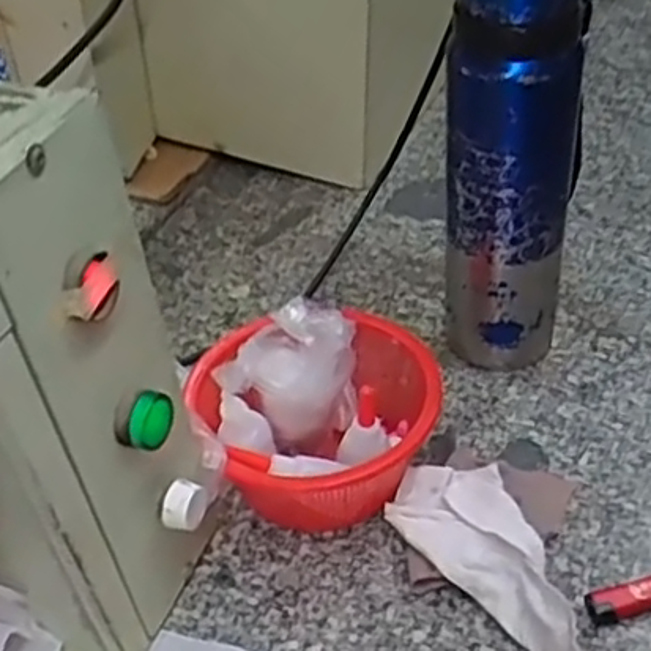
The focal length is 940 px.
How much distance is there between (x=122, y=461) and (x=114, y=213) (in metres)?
0.119

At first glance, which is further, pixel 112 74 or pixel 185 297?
pixel 112 74

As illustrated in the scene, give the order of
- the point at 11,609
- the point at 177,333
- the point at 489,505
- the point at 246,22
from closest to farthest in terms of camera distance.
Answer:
the point at 11,609
the point at 489,505
the point at 177,333
the point at 246,22

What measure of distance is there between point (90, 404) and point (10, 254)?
0.090m

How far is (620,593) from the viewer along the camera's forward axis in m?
0.501

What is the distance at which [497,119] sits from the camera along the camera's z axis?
0.545 m

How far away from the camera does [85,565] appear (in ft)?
1.442

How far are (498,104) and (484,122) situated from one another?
0.044 ft

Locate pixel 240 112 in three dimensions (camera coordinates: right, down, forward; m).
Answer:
(-0.072, -0.185, 0.867)

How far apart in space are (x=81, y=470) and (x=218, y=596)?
15.5 centimetres

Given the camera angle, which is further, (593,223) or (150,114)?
(150,114)

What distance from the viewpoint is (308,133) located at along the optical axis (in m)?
0.854

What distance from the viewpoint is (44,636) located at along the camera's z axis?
1.618 ft

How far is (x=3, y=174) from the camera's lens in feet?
1.137

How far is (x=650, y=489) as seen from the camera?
0.566 metres

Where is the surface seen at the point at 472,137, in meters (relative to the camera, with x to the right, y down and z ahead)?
(0.087, -0.109, 0.557)

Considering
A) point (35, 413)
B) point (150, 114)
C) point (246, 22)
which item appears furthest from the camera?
point (150, 114)

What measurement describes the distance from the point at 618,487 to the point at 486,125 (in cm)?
23.6

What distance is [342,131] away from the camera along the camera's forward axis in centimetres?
83.8

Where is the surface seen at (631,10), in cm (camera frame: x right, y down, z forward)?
(35.6, -36.4, 110.0)

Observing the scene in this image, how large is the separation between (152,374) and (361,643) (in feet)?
0.615

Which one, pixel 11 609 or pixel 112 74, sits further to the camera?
pixel 112 74

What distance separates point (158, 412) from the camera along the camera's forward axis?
45.0 cm
